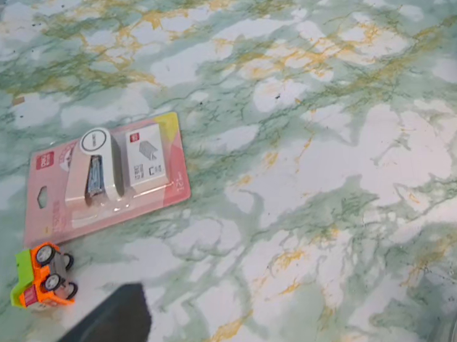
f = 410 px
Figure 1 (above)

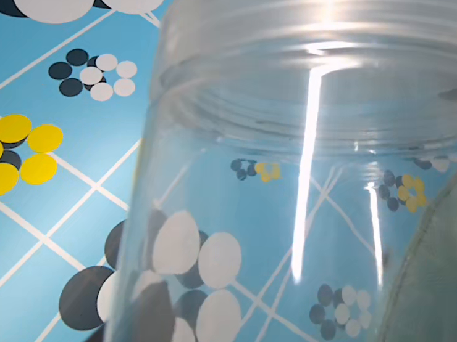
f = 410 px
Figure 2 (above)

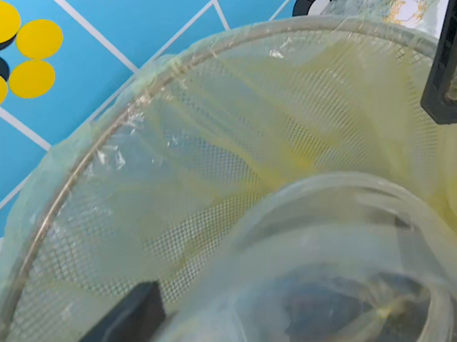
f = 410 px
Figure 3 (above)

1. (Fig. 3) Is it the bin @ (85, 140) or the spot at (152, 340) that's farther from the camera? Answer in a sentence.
Of the bin @ (85, 140) and the spot at (152, 340), the one with the larger depth is the bin @ (85, 140).
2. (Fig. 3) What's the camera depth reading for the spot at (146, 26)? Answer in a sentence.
The spot at (146, 26) lies at roughly 43.7 centimetres from the camera.
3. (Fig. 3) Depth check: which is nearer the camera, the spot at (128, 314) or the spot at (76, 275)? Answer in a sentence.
Between the spot at (128, 314) and the spot at (76, 275), the one that comes first in depth is the spot at (128, 314).
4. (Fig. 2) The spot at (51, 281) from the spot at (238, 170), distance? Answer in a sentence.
Taking depth into account, the spot at (51, 281) and the spot at (238, 170) are 48.1 centimetres apart.
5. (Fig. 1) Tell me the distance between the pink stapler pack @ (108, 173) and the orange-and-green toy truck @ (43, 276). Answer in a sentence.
The distance of the pink stapler pack @ (108, 173) from the orange-and-green toy truck @ (43, 276) is about 8.6 centimetres.
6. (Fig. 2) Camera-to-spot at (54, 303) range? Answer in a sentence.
Along the camera's viewing axis, the spot at (54, 303) is 50.1 centimetres out.
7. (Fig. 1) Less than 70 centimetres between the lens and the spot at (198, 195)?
yes
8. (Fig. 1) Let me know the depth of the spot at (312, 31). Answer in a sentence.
The distance between the lens and the spot at (312, 31) is 50.4 centimetres.
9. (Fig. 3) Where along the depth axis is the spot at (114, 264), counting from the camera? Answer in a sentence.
The spot at (114, 264) sits 24.8 centimetres from the camera.
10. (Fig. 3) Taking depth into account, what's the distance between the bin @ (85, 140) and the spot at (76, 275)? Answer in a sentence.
In the real scene, the bin @ (85, 140) and the spot at (76, 275) are separated by 6.1 centimetres, point to point.
